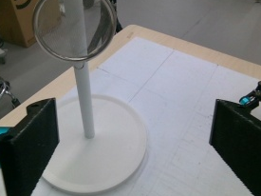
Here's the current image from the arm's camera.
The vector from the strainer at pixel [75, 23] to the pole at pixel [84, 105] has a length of thirteen centimetres.
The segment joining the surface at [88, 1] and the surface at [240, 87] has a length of forty-four centimetres.
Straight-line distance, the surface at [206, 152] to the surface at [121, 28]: one hundred nineteen centimetres.
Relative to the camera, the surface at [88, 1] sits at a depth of twenty-one centimetres.
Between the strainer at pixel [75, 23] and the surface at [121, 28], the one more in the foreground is the strainer at pixel [75, 23].
